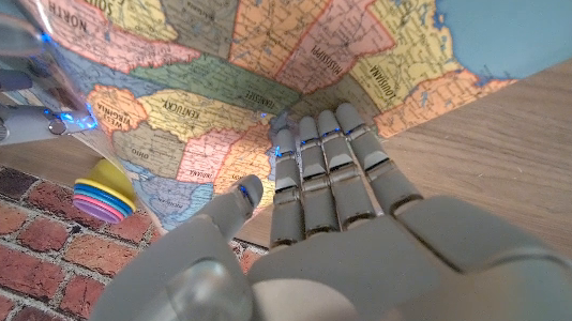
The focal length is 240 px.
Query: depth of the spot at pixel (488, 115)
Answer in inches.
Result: 5.9 inches.
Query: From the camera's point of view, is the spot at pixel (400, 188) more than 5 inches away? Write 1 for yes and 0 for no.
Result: 0
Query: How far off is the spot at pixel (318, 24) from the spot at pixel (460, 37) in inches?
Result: 2.7 inches.
